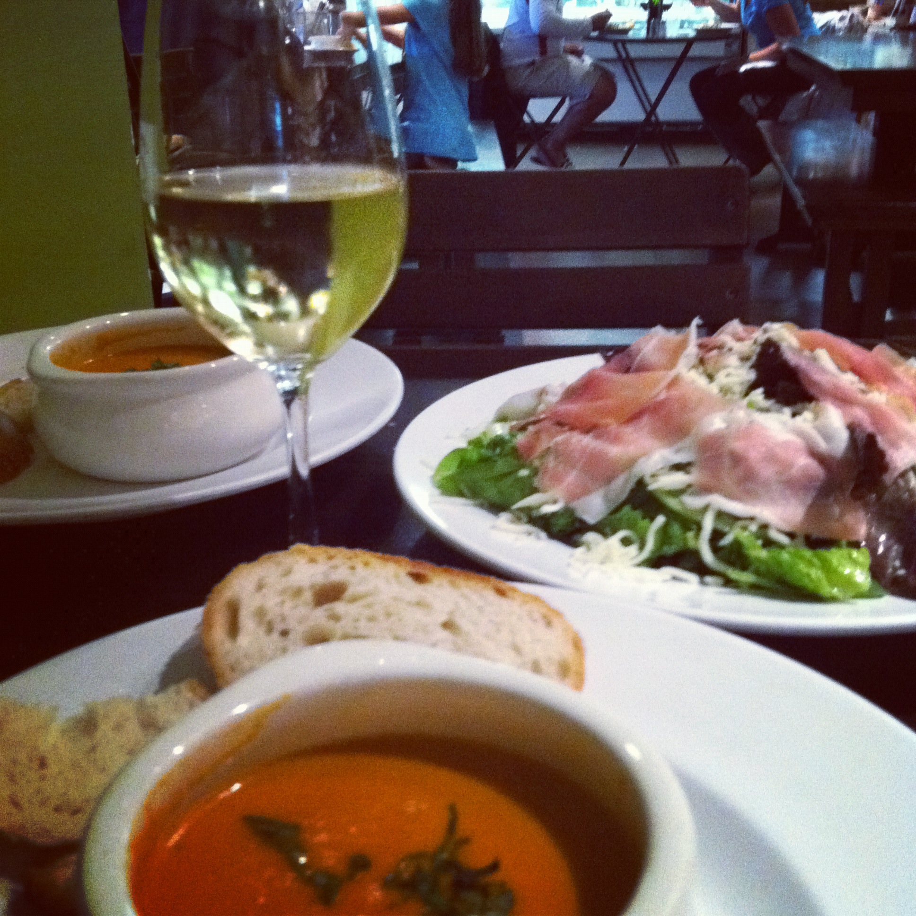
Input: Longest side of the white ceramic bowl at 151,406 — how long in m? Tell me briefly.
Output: About 0.101 metres, I think.
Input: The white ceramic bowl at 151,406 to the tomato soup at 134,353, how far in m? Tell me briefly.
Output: About 0.101 metres apart.
